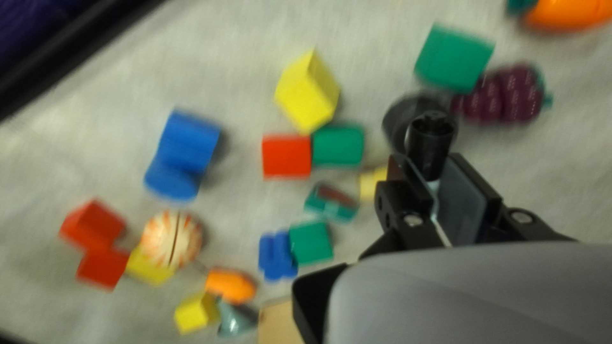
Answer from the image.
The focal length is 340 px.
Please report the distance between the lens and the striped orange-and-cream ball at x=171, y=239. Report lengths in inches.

12.2 in

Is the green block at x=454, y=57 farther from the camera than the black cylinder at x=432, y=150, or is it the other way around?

the green block

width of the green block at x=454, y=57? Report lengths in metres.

0.046 m

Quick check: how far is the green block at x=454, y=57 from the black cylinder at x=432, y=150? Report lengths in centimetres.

12.6 cm

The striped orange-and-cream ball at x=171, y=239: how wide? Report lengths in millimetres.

53 mm

